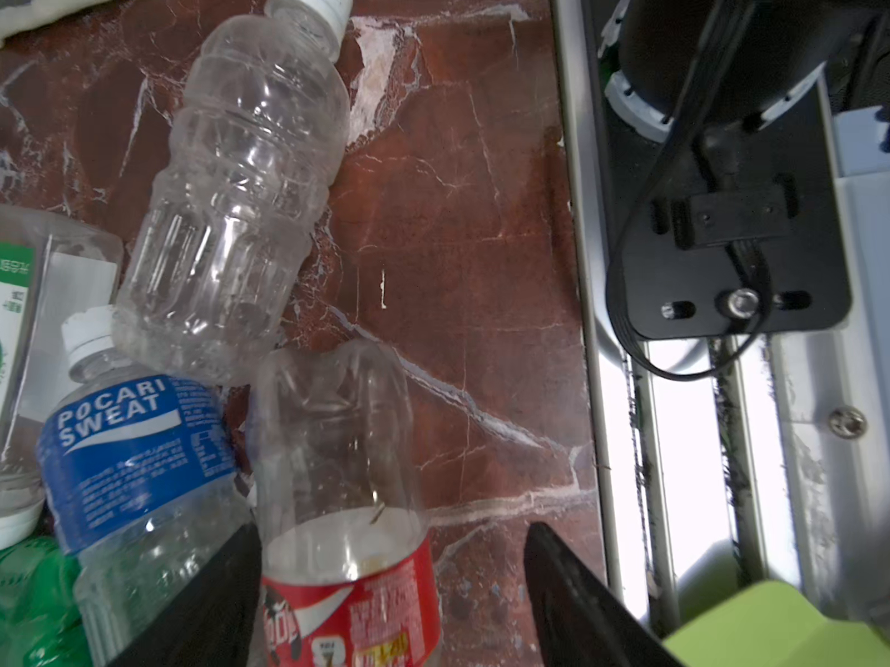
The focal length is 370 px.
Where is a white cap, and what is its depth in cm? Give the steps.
Position in the image: (87, 327)
Edge pixels: (85, 311), (94, 354)
Size in the image = sqrt((94 - 85)**2 + (354 - 311)**2) = 44 px
Actual size ~ 1.9 cm
Distance = focal length * actual size / size in the image = 370 * 1.9 / 44 = 16.0 cm
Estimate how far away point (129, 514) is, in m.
0.128
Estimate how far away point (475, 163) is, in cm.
16.9
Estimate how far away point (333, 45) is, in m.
0.157
